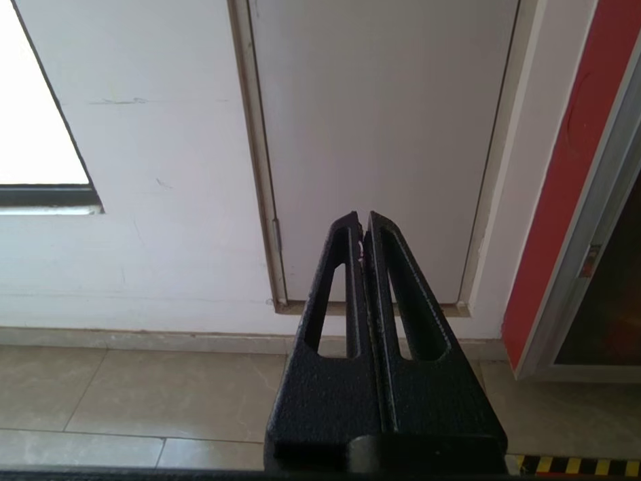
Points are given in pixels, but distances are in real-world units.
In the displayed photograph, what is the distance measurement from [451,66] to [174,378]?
3.952 ft

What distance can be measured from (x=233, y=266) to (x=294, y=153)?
1.299 ft

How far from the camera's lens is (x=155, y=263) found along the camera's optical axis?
128.5 centimetres

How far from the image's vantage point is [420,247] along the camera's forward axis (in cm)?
118.4

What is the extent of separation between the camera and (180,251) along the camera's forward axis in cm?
124.0

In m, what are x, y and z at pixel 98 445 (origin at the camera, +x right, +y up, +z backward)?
(-0.639, -0.590, -1.258)

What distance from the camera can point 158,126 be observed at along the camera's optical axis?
100.7 cm

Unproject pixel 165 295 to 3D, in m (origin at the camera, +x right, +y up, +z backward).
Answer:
(-0.479, -0.170, -1.366)

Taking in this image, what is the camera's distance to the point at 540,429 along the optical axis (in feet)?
3.95

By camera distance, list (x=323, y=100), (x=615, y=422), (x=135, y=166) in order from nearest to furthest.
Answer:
(x=323, y=100) → (x=135, y=166) → (x=615, y=422)

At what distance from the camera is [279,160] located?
3.502 feet

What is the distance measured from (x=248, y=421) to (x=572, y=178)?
3.449 feet

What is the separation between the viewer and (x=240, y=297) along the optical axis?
1338mm

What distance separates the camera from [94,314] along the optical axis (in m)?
1.46

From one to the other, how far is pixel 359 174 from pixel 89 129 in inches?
25.37

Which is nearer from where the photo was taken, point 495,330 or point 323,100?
point 323,100

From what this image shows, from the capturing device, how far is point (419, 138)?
0.99 meters

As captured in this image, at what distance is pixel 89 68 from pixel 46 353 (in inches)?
42.22

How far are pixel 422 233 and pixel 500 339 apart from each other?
455 millimetres

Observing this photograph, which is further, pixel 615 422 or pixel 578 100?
pixel 615 422

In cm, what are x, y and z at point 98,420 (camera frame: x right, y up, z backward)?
(-66.7, -54.3, -131.8)

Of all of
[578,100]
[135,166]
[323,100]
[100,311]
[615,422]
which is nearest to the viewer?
[578,100]

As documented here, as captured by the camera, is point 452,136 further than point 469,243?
No
